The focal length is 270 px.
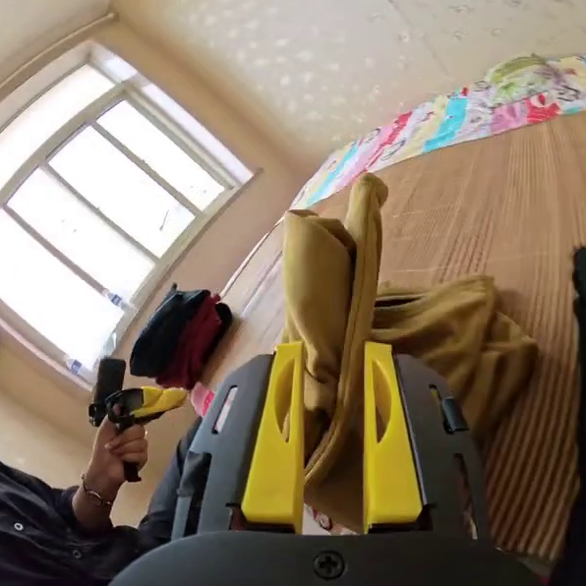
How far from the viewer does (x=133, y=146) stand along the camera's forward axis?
177.4 cm

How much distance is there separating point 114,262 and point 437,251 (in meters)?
1.94

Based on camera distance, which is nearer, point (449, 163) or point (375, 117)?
point (449, 163)

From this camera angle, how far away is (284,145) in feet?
6.60

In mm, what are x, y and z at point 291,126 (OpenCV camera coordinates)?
(-40, -1204, 1842)

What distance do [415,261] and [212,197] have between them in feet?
6.40

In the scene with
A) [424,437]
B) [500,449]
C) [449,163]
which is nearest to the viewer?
[424,437]

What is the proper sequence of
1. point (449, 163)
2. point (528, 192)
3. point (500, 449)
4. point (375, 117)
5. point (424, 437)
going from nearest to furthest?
1. point (424, 437)
2. point (500, 449)
3. point (528, 192)
4. point (449, 163)
5. point (375, 117)

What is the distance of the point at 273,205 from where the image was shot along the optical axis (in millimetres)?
2054

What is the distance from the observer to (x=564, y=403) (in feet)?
0.48

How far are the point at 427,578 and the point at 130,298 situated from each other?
2052 mm

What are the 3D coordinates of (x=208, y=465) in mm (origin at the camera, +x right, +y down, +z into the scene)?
(-25, 47, 66)

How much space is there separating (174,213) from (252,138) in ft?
2.64

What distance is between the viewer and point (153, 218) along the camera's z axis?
1848 mm

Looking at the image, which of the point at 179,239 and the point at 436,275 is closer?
the point at 436,275

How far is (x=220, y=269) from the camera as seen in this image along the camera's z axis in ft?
6.19

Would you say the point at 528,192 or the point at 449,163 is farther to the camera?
the point at 449,163

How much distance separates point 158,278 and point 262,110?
1379 mm

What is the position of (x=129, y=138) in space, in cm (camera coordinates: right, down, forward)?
(-123.2, -120.2, 175.7)

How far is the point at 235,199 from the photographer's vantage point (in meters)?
1.97

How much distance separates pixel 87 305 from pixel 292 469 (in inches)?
81.84

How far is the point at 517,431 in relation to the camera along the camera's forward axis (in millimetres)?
165

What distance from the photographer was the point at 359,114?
1.52 m
